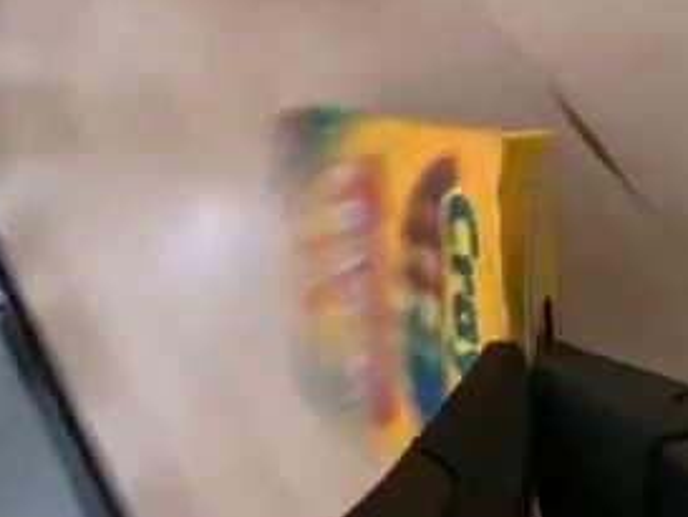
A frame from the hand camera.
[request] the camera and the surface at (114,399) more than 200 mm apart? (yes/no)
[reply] yes
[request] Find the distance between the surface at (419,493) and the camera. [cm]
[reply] roughly 6.5 cm
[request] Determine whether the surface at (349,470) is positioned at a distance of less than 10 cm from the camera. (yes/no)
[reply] no
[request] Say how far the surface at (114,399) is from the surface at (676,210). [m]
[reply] roughly 0.233 m
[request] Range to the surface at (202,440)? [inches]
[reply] roughly 10.6 in
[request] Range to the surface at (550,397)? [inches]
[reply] roughly 3.4 in
